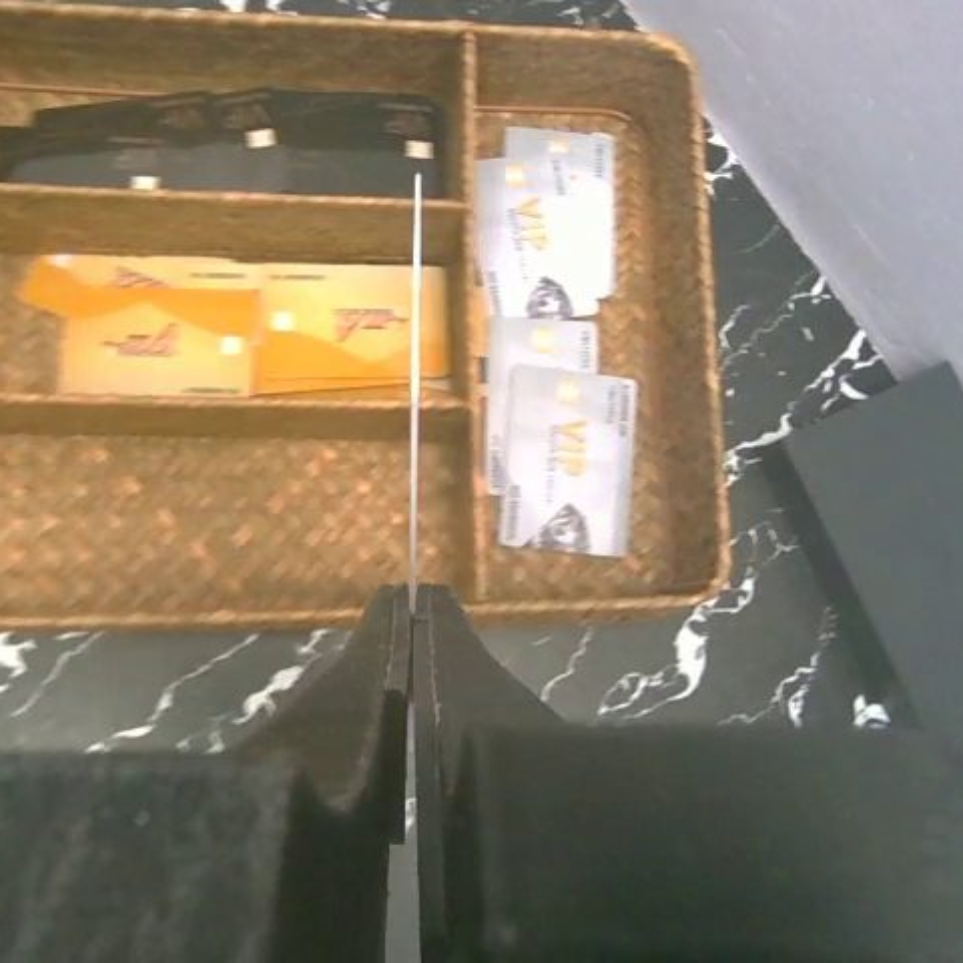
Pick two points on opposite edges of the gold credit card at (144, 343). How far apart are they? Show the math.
Real size ≈ 8.3 cm
Opposite edges: (63, 343), (249, 343)
Size in the image = 249 − 63 = 186 px
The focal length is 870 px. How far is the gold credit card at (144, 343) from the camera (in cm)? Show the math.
Distance = focal length × real size / size in the image = 870 × 8.3 / 186 = 38.8 cm
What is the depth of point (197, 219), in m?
0.367
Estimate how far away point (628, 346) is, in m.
0.421
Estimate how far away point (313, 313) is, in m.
0.398
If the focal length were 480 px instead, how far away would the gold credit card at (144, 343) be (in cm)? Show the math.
Distance = focal length × real size / size in the image = 480 × 8.3 / 186 = 21.4 cm
